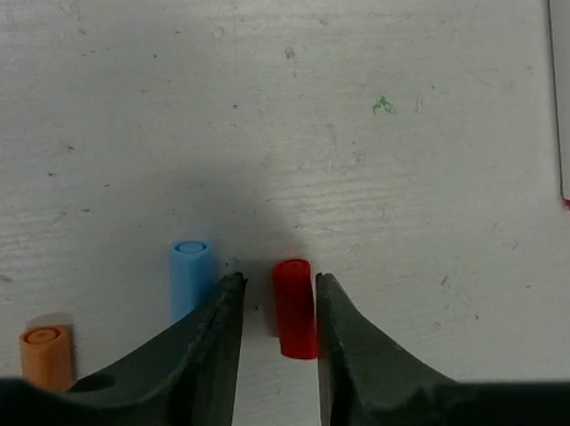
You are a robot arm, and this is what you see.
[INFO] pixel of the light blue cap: (191, 273)
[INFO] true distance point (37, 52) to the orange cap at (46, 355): 0.080 m
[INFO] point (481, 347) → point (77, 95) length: 0.167 m
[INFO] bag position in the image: bag not found
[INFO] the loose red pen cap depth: 0.150 m
